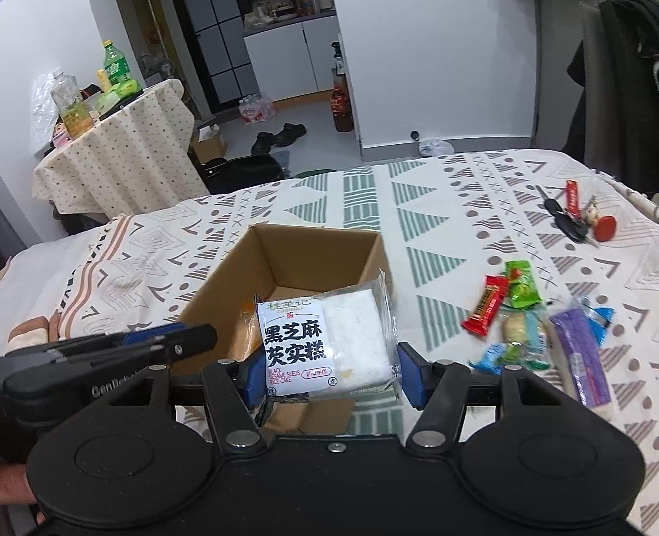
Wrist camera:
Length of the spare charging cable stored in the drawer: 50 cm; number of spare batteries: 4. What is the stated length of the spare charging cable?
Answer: 50 cm
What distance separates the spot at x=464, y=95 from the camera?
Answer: 125.9cm
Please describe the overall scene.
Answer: A black gripper holds a clear package of white food with a Chinese label in front of an open cardboard box. The box rests on a cloth printed with triangles and other geometric shapes, with several colourful snack packets lying to the right. Behind it are a smaller table draped in a dotted cloth, a grey floor with dark shoes, and white cabinets.
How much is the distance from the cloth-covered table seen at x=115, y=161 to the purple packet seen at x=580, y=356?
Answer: 103.7cm
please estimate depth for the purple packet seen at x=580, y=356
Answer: 22.0cm
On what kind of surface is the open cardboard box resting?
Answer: A patterned cloth
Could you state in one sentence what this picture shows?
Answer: The picture shows a black gripper holding a packaged white food item near an open cardboard box in a home interior, with other wrapped snacks nearby.
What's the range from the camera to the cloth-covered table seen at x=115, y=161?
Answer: 70.4cm
